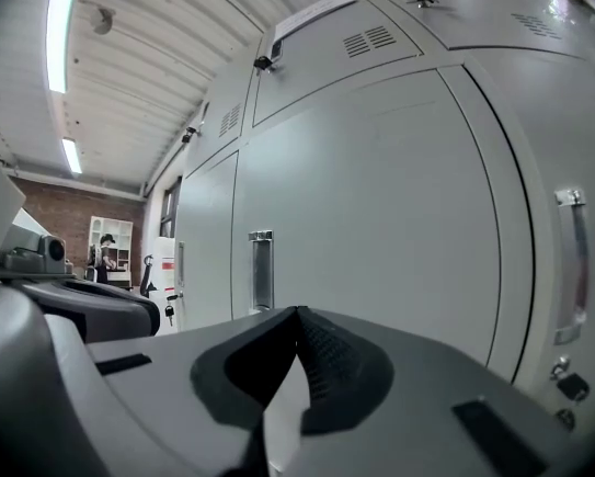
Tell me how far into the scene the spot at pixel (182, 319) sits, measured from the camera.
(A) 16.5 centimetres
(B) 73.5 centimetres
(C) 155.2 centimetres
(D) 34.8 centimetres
(D) 34.8 centimetres
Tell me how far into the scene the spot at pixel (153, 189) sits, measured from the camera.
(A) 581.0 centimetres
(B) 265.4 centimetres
(B) 265.4 centimetres
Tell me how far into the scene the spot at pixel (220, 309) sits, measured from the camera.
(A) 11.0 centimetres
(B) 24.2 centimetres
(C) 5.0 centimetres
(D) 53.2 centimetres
(B) 24.2 centimetres
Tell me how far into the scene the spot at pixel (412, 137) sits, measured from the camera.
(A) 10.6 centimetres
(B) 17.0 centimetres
(A) 10.6 centimetres
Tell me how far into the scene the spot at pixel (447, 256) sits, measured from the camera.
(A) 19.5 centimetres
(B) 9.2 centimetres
(B) 9.2 centimetres
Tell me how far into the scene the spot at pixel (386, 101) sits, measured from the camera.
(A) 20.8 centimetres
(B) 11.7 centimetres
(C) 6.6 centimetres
(B) 11.7 centimetres
